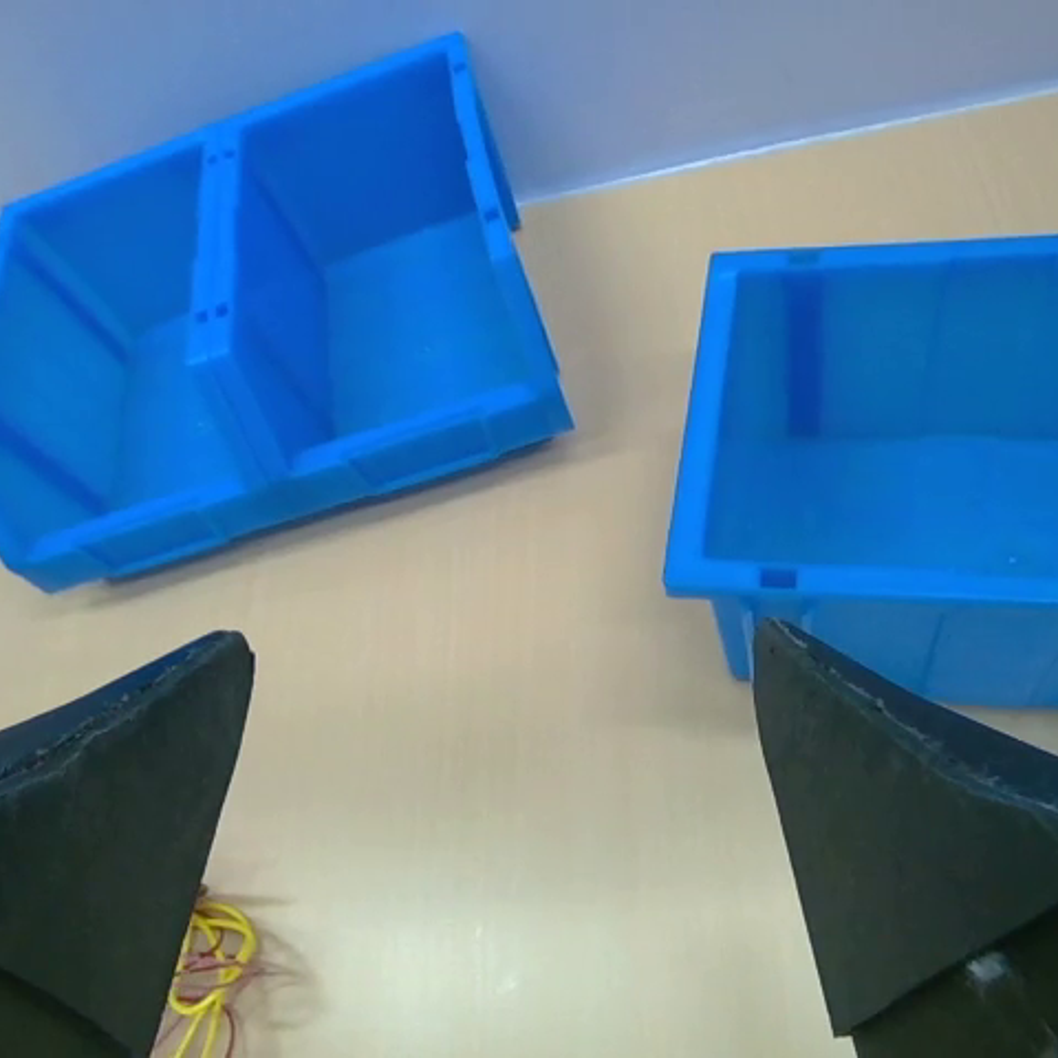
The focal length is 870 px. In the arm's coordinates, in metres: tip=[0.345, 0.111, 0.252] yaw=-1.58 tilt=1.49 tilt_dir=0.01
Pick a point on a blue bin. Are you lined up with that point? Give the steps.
Blue bin: pixel (263, 325)
Going straight down, the gripper lands at: (686, 920)
Error right in the picture ≈ -0.177 m
Error up in the picture ≈ 0.285 m
Picture right, in the arm's axes = (cos(yaw), sin(yaw)) = (cos(-1.58), sin(-1.58)) = (-0.009, -1.000)
Picture up, in the arm's axes = (-sin(yaw), cos(yaw)) = (1.000, -0.009)
Move = error right × picture right + error up × picture up = -0.177 × (-0.009, -1.000) + 0.285 × (1.000, -0.009) = (0.287, 0.174) m
Target = tip + move = (0.345, 0.111) + (0.287, 0.174) = (0.632, 0.285) m
Distance to move = √(0.287² + 0.174²) = 0.336 m
Lined up (within 0.02 m)? 0.336 ≥ 0.02, so no
